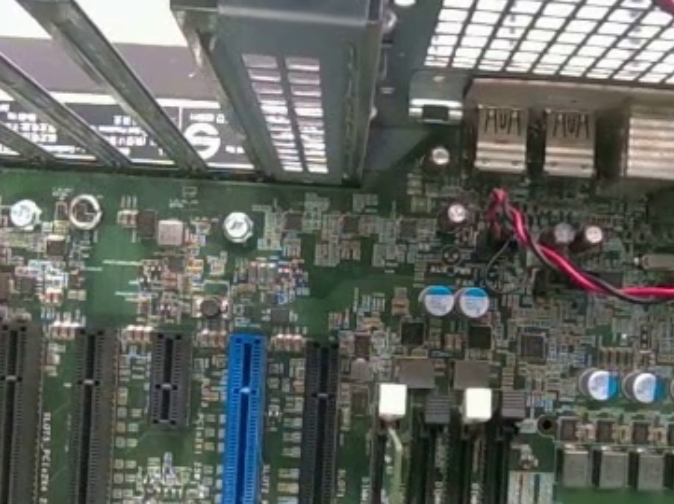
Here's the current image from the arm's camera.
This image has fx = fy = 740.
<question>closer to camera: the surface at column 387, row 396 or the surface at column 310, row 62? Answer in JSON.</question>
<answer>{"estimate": "surface at column 310, row 62"}</answer>
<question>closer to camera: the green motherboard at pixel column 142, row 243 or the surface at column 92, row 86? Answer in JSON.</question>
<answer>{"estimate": "surface at column 92, row 86"}</answer>
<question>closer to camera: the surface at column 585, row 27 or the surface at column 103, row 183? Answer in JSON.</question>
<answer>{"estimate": "surface at column 585, row 27"}</answer>
